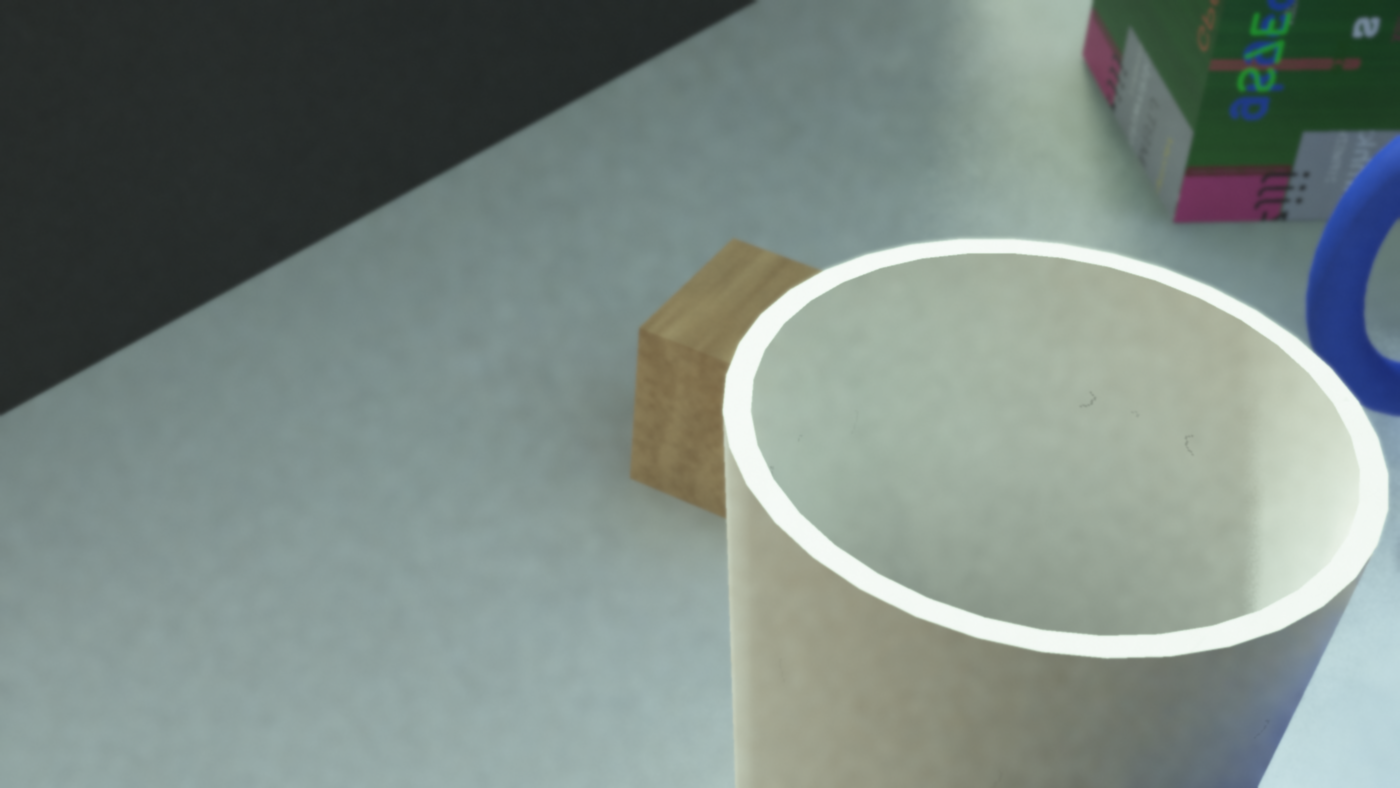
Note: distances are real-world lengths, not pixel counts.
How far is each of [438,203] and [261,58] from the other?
0.206 ft

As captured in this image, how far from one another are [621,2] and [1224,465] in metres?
0.270

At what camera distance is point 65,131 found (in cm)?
38.8

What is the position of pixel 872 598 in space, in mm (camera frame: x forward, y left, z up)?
(220, -17, -20)

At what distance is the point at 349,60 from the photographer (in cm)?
44.0

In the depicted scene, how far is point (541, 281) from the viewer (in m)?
0.451

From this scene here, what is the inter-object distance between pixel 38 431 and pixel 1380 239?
0.240 m

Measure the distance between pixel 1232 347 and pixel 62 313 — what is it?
23.1 cm

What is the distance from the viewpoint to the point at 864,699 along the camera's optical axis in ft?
0.754

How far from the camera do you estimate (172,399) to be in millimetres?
413

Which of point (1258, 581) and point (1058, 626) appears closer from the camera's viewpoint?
point (1258, 581)

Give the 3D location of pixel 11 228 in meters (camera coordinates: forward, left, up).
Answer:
(0.388, 0.121, 0.029)

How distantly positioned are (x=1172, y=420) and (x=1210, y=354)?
11 millimetres

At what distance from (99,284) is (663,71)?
162 millimetres

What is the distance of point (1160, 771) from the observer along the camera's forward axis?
0.753 feet

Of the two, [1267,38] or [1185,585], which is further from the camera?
[1267,38]

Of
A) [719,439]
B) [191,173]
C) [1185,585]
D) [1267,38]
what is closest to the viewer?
[1185,585]

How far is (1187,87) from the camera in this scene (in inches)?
18.59

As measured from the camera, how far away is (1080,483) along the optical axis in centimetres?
28.4

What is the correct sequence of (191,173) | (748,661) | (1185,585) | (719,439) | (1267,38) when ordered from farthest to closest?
(1267,38) → (191,173) → (719,439) → (1185,585) → (748,661)

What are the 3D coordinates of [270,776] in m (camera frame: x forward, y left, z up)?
(0.341, 0.066, -0.059)

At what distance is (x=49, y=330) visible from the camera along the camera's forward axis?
1.332 feet
